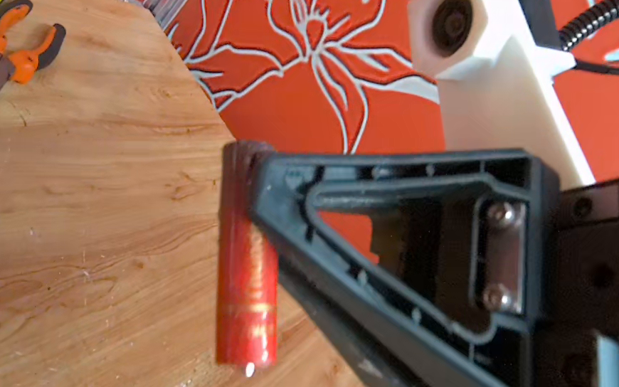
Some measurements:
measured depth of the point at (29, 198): 13 in
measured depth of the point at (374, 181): 5 in
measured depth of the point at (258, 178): 4 in
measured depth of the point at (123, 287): 14 in
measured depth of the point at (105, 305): 13 in
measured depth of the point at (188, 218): 18 in
